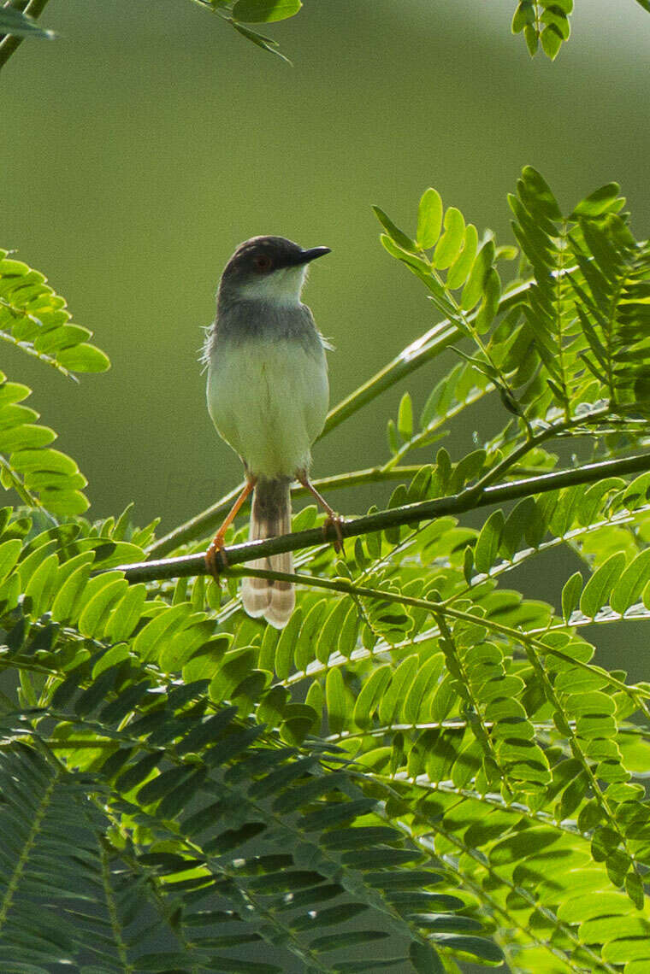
Would a ruler show the bird near <267, 399> as wider than 2 in?
=> No
What is the longest measurement of the bird near <267, 399>? A rough figure will do.
=> 4 in
